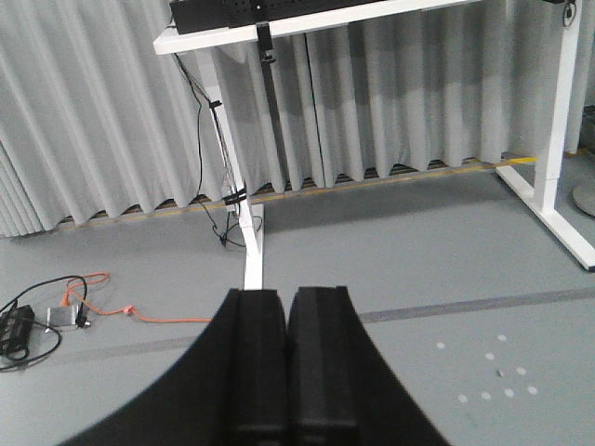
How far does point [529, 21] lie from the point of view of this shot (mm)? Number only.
1745
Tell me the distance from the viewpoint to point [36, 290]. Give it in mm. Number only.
1756
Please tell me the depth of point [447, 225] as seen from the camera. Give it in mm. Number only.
1691
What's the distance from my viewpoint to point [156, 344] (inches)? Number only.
55.1
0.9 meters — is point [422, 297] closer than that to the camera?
No.
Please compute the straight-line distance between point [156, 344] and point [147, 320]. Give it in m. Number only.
0.124
